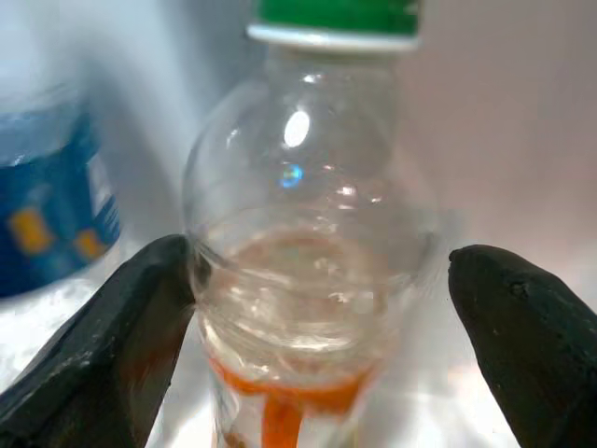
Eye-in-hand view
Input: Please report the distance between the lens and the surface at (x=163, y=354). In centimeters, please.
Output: The distance between the lens and the surface at (x=163, y=354) is 7.8 cm.
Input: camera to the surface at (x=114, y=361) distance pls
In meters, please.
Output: The camera sees the surface at (x=114, y=361) at a depth of 0.060 m.
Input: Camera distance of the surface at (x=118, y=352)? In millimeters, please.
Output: The camera sees the surface at (x=118, y=352) at a depth of 61 mm.
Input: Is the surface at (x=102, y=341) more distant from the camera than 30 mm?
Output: yes
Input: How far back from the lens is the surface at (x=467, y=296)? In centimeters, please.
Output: The estimated depth of the surface at (x=467, y=296) from the camera is 9.0 cm.
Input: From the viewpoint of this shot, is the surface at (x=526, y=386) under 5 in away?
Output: yes
